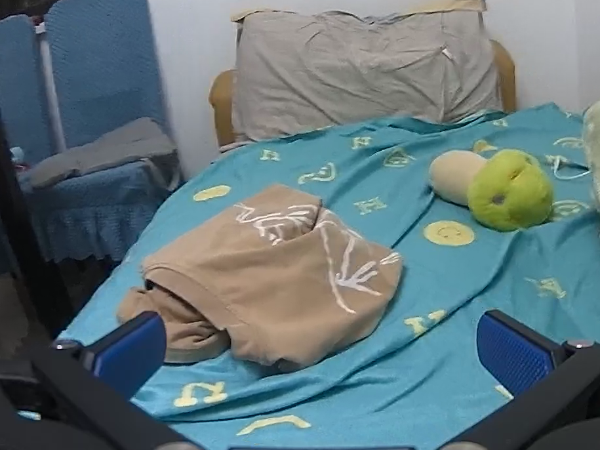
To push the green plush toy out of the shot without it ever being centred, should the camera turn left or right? left
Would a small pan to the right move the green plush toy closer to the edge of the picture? no
